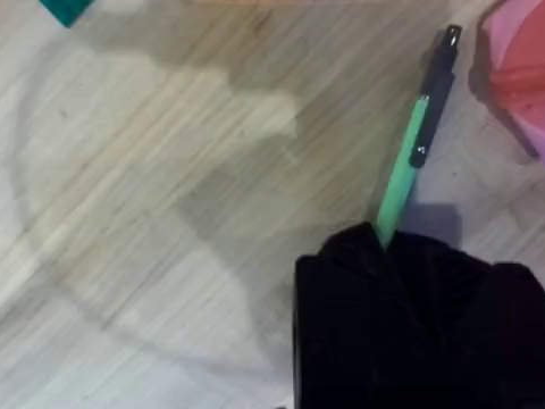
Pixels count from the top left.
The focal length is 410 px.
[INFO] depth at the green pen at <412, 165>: 198 mm
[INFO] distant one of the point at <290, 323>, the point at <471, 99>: The point at <290, 323>
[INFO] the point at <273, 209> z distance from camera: 208 mm
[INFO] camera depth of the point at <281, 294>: 220 mm
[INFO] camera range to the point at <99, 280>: 217 mm
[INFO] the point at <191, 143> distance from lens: 200 mm
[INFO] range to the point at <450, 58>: 190 mm
